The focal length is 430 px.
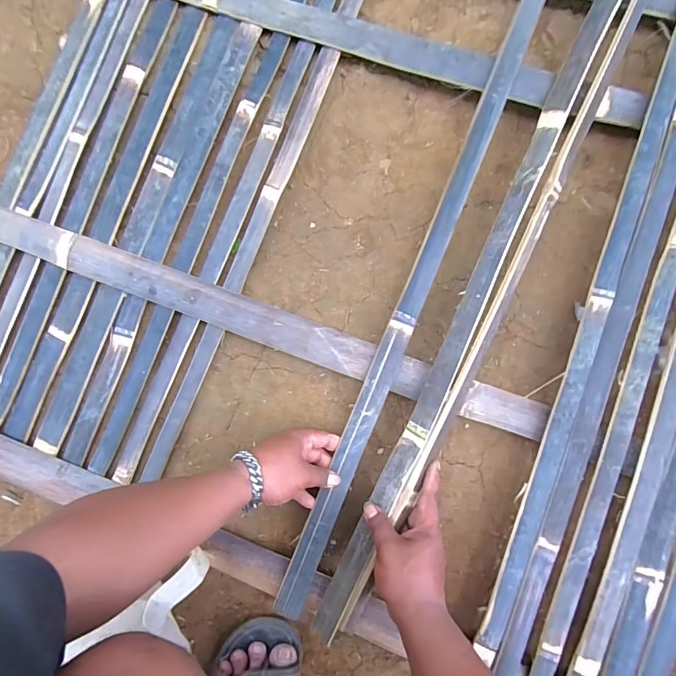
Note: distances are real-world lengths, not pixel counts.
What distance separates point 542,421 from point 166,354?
1.548 feet

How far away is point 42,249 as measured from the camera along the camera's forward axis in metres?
0.558

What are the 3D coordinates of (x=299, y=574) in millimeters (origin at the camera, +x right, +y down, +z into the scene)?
(-45, 276, 470)

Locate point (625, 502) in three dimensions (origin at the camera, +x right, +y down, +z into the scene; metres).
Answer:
(0.314, 0.185, 0.488)

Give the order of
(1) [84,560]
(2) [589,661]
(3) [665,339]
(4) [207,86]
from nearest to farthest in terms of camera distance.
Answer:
(1) [84,560], (2) [589,661], (3) [665,339], (4) [207,86]

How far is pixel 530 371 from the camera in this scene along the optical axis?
561 millimetres

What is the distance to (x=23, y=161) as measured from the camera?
591 millimetres

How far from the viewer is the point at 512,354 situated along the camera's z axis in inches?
22.18

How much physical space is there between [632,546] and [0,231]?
86.8cm

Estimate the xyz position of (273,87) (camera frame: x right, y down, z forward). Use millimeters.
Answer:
(-92, -336, 615)

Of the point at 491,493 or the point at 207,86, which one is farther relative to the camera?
the point at 207,86

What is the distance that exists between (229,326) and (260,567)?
300 millimetres

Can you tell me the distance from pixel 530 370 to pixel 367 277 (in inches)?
9.34

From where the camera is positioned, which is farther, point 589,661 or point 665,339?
point 665,339

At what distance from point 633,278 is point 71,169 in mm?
735

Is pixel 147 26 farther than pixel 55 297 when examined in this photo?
Yes

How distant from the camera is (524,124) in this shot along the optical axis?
0.637 meters

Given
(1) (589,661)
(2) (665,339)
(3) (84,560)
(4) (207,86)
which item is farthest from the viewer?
(4) (207,86)

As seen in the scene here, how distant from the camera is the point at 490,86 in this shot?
584mm

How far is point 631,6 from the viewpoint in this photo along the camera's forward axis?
593mm

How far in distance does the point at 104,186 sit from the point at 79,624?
544 mm

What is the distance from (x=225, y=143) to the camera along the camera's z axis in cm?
59.6

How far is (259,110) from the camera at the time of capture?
0.607m
